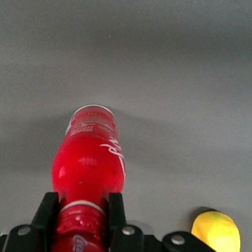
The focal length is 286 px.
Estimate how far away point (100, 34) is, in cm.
28.0
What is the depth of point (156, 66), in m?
0.286
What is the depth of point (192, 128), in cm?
29.9
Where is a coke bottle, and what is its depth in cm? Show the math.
Position in the image: (87, 162)
Endpoints: (54, 191), (120, 191)
Size in the image = 120 - 54 = 66 px
Physical size ≈ 3.9 cm
Distance from the camera = focal length · physical size / size in the image = 286 · 3.9 / 66 = 16.9 cm
